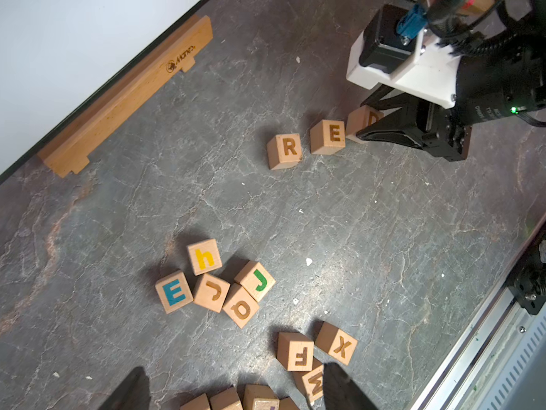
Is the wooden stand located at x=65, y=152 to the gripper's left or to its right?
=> left
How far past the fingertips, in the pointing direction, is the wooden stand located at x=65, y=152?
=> 15.1 centimetres
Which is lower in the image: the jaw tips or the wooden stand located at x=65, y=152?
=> the jaw tips
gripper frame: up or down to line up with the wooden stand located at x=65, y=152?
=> up
